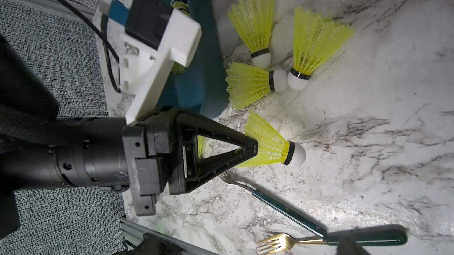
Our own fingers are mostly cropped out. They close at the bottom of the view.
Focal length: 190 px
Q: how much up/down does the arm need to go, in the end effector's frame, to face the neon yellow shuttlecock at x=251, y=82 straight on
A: 4.7 centimetres up
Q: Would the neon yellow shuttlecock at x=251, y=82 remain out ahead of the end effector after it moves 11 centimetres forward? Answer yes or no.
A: yes
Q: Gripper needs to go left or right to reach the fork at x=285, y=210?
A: right
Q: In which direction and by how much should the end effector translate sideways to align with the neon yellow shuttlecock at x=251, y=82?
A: 0.5 centimetres to the right
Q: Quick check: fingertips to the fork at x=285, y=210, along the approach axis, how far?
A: 14.3 centimetres
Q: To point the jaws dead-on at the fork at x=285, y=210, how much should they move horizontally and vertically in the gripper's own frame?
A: 5.6 centimetres to the right and 11.4 centimetres down
